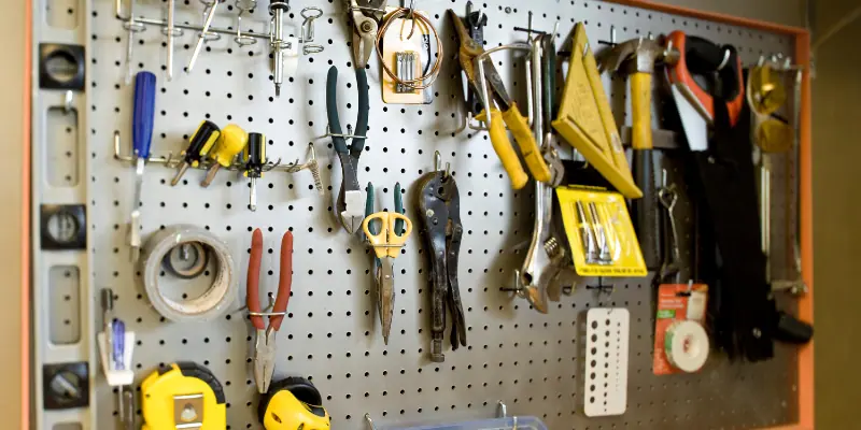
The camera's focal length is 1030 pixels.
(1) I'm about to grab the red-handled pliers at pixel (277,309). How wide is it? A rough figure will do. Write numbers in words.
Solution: five centimetres
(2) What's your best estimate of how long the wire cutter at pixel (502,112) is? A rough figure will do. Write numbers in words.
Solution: twenty-six centimetres
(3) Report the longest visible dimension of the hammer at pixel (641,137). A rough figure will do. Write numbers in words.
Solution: thirty-three centimetres
